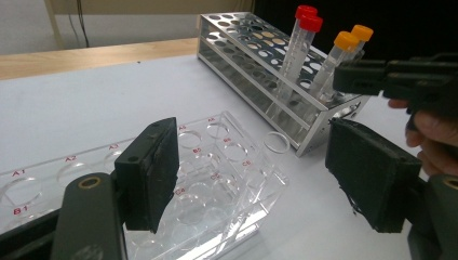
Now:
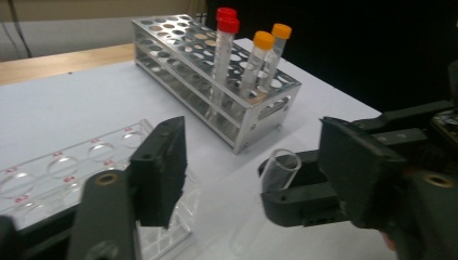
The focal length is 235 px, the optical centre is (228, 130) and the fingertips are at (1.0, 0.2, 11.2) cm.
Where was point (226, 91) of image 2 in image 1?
[299, 91]
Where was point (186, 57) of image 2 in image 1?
[256, 54]
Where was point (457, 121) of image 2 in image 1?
out of view
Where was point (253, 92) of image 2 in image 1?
[327, 94]
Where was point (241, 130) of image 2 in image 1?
[310, 132]
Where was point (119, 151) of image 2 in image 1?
[205, 139]
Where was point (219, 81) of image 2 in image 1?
[291, 81]
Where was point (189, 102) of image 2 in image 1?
[251, 99]
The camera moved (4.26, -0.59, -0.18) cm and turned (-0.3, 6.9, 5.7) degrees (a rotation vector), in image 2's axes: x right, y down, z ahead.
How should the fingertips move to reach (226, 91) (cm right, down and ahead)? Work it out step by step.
Match in image 1: (299, 91)
Lens distortion: small
Corrected for the turn = (299, 91) rotated by (0.3, -6.9, -5.7) degrees = (265, 86)
Shift in x = 265 - 226 = 39 px
Pixels from centre = 265 - 228 = 37 px
Depth = (focal length · move right - pixels from centre · move ahead) / shift = (235 · 4.26 - 37 · (-0.18)) / 39 = (1001.1 - (-6.66)) / 39 = 1007.76 / 39 = 25.8 cm
Right of the camera = (x - centre x) · depth / focal length = (226 - 228) · 25.8 / 235 = -0.2 cm
Down from the camera = (y - centre y) · depth / focal length = (91 - 130) · 25.8 / 235 = -4.3 cm
From the fingertips = (right, down, depth) - fingertips = (-0.2, -4.3, 25.8) - (1.0, 0.2, 11.2) = (-1.2, -4.5, 14.6) cm
Between the fingers? no
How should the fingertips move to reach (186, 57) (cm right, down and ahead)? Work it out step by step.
Match in image 1: (256, 54)
Lens distortion: small
Corrected for the turn = (256, 54) rotated by (0.3, -6.9, -5.7) degrees = (220, 52)
Shift in x = 220 - 186 = 34 px
Pixels from centre = 220 - 228 = -8 px
Depth = (focal length · move right - pixels from centre · move ahead) / shift = (235 · 4.26 - (-8) · (-0.18)) / 34 = (1001.1 - 1.44) / 34 = 999.66 / 34 = 29.4 cm
Right of the camera = (x - centre x) · depth / focal length = (186 - 228) · 29.4 / 235 = -5.3 cm
Down from the camera = (y - centre y) · depth / focal length = (57 - 130) · 29.4 / 235 = -9.1 cm
From the fingertips = (right, down, depth) - fingertips = (-5.3, -9.1, 29.4) - (1.0, 0.2, 11.2) = (-6.3, -9.3, 18.2) cm
Between the fingers? no
